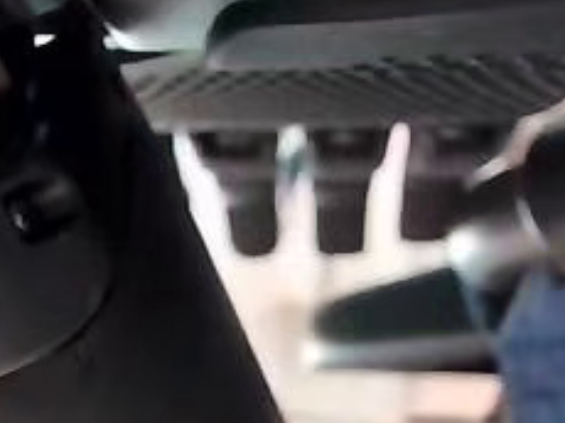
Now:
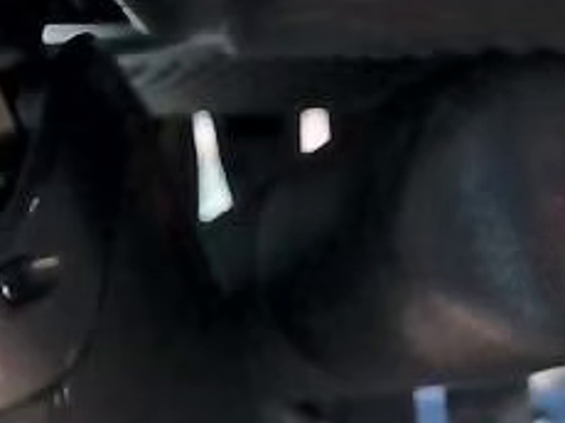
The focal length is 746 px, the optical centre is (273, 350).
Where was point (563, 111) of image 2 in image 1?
moved
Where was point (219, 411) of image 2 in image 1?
on the gripper
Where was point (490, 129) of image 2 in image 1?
moved
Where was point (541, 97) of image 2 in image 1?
moved
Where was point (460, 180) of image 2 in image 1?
moved
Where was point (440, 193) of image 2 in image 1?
moved
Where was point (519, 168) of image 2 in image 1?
moved
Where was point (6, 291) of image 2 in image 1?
on the gripper
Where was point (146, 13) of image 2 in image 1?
on the gripper
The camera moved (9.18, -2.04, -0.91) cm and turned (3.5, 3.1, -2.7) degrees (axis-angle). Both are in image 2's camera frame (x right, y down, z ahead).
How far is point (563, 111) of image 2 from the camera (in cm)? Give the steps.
In image 1: it moved, so can't triangulate
Estimated depth ~ 7.5 cm
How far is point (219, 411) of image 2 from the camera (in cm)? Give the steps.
In image 1: it moves with the camera, so can't triangulate
Estimated depth ~ 7.7 cm
